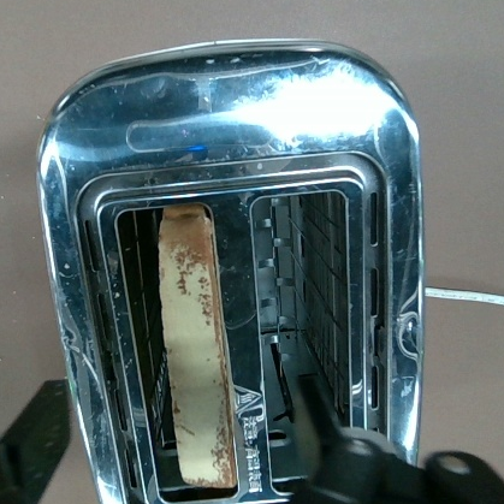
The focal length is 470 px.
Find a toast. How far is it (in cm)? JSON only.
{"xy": [191, 343], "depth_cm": 17.0}
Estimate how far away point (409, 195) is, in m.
0.178
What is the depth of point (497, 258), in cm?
37.1
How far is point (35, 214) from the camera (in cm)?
36.3
